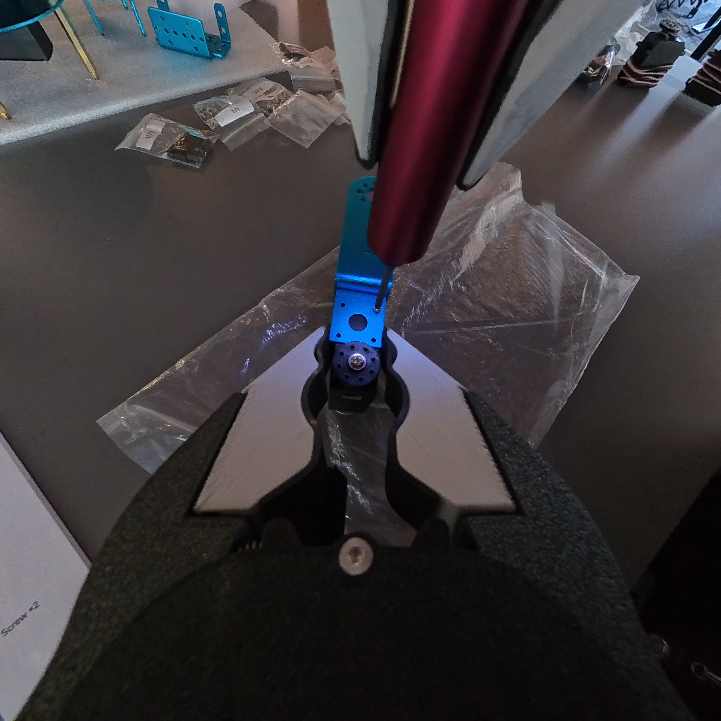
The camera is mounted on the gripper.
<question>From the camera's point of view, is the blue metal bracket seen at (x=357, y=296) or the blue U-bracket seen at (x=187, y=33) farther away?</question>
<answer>The blue U-bracket</answer>
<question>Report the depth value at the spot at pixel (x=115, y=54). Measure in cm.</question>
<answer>About 25.0 centimeters</answer>
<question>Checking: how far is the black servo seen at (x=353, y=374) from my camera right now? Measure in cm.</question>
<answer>About 12.0 centimeters</answer>
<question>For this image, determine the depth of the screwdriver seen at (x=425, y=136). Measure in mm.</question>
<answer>About 65 millimeters</answer>
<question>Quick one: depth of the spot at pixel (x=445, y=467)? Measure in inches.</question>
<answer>About 2.8 inches</answer>
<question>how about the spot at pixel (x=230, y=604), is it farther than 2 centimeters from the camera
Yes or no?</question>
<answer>Yes</answer>
